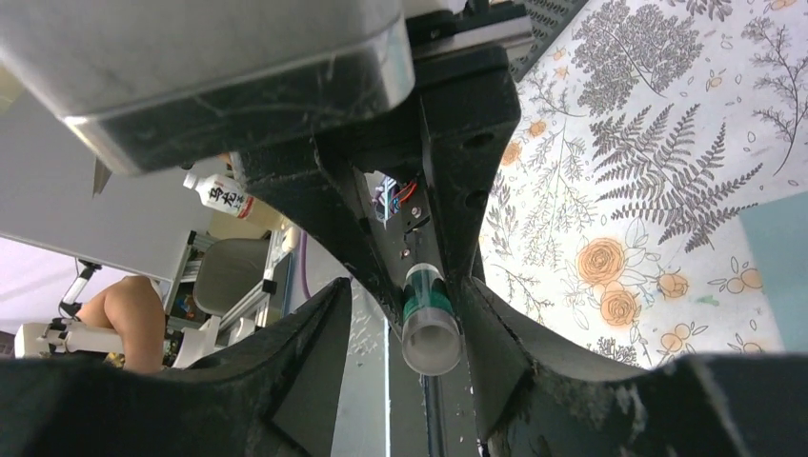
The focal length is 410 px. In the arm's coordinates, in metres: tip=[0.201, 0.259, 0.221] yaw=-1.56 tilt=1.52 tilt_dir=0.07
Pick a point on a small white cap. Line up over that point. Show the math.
Small white cap: at (430, 338)
Going straight down, the gripper lands at: (405, 283)
Offset right in the image ≈ 0.008 m
Offset up in the image ≈ -0.021 m
Image right, in the arm's axes = (cos(yaw), sin(yaw)) = (cos(-1.56), sin(-1.56)) = (0.011, -1.000)
Image up, in the arm's axes = (-sin(yaw), cos(yaw)) = (1.000, 0.011)
Move = offset right × image right + offset up × image up = 0.008 × (0.011, -1.000) + (-0.021) × (1.000, 0.011) = (-0.021, -0.008) m
Target = tip + move = (0.201, 0.259) + (-0.021, -0.008) = (0.180, 0.251) m
Distance to move = √((-0.021)² + (-0.008)²) = 0.022 m
Lined up before the move (within 0.02 m)? 0.022 ≥ 0.02, so no
